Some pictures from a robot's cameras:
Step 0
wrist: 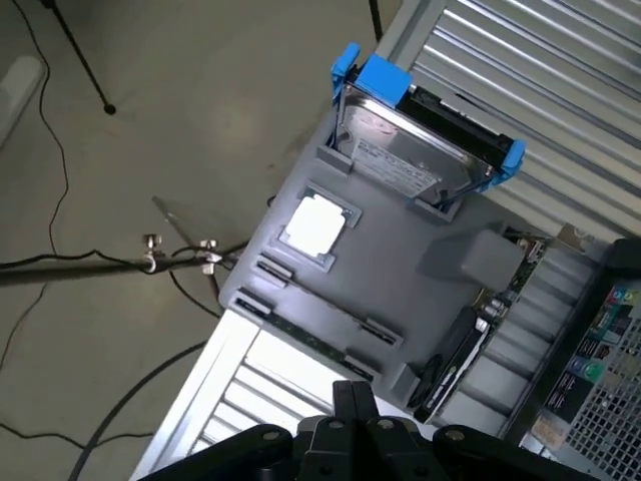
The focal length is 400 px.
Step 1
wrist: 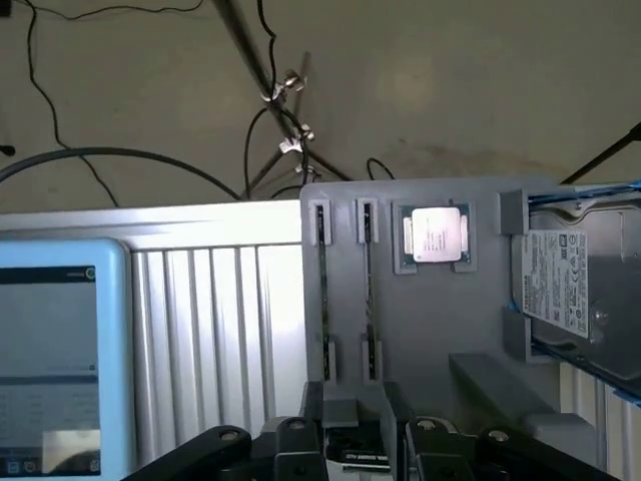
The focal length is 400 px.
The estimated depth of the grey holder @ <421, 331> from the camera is 0.321 m.
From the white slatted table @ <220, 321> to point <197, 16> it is 1.135 m.
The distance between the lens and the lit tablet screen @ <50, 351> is 0.305 m.
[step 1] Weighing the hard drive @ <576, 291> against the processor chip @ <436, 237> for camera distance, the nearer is the hard drive.
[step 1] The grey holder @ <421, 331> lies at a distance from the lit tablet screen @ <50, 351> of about 0.294 m.
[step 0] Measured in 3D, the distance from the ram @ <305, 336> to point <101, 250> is 1.083 m.
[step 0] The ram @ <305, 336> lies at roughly 0.348 m from the camera.
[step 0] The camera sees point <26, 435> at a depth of 1.186 m.
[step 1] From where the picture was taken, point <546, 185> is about 0.303 m away.
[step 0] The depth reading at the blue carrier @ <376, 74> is 0.210 m.
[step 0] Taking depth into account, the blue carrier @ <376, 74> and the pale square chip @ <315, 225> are 0.160 m apart.
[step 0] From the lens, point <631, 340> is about 0.296 m away.
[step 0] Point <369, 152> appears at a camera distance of 0.287 m.
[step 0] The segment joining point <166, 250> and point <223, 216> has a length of 0.200 m.
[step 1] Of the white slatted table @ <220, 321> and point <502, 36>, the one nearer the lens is the white slatted table @ <220, 321>.
